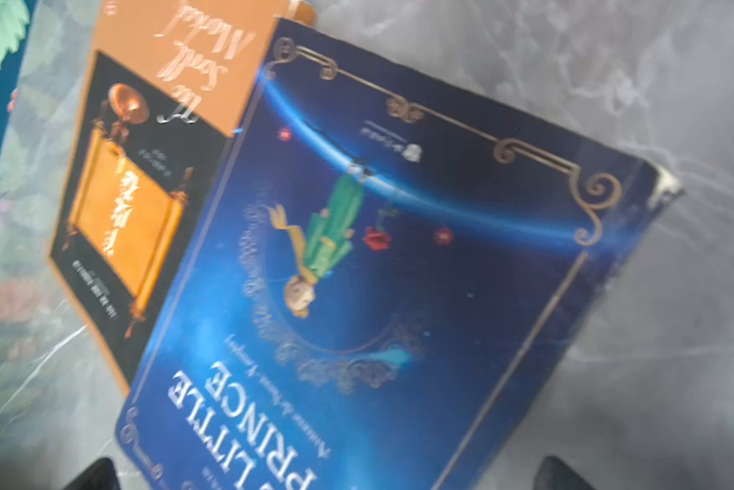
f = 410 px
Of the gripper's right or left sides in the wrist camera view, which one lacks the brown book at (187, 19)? right
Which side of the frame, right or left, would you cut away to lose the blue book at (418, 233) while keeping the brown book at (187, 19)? right
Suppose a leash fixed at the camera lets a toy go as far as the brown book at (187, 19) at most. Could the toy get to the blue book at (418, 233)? yes
